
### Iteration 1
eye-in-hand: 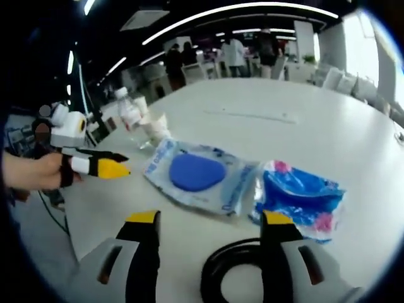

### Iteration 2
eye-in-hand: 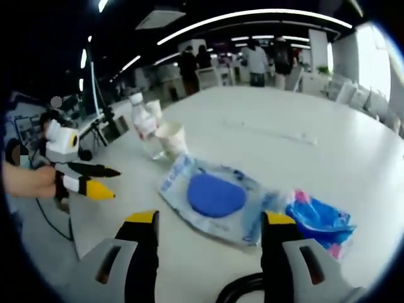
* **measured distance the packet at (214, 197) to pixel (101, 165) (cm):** 27
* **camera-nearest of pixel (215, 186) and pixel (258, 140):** pixel (215, 186)
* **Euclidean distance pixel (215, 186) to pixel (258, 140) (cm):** 18
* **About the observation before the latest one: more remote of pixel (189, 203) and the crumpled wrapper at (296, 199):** pixel (189, 203)
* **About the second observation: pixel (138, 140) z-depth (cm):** 47
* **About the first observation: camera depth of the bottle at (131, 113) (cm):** 28
